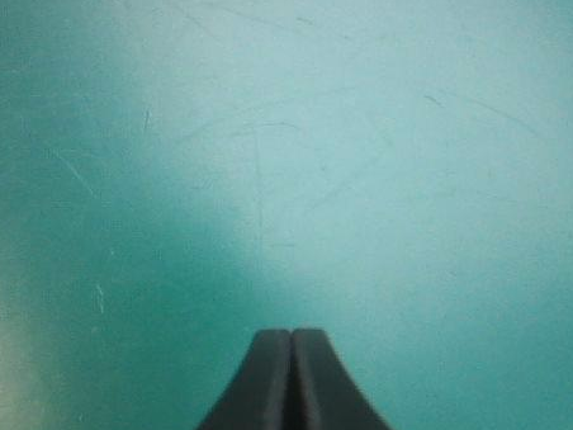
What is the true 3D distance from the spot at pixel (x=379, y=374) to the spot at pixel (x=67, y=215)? 0.129 meters
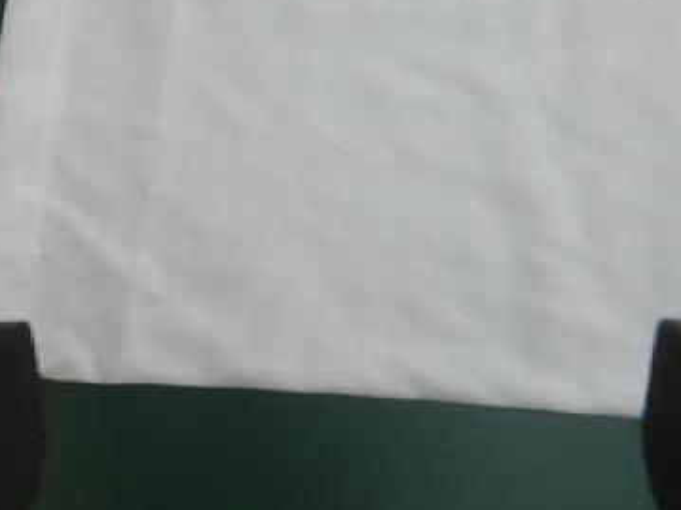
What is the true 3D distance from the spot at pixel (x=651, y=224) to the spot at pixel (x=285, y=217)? 0.118 meters
